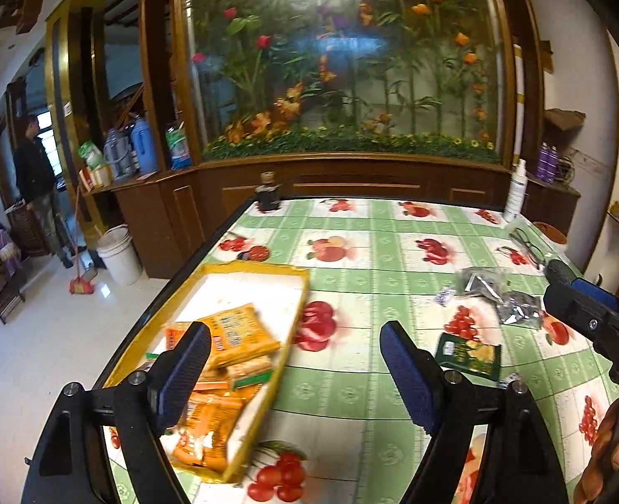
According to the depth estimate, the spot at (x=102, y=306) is 5 ft from the camera.
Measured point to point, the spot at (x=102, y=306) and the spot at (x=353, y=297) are 6 ft apart.
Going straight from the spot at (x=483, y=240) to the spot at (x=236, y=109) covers 4 ft.
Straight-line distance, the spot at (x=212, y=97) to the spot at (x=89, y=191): 4 ft.
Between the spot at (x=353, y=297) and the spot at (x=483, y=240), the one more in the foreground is the spot at (x=353, y=297).
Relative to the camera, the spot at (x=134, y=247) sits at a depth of 5 ft.
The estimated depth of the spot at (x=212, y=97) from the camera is 4 ft.
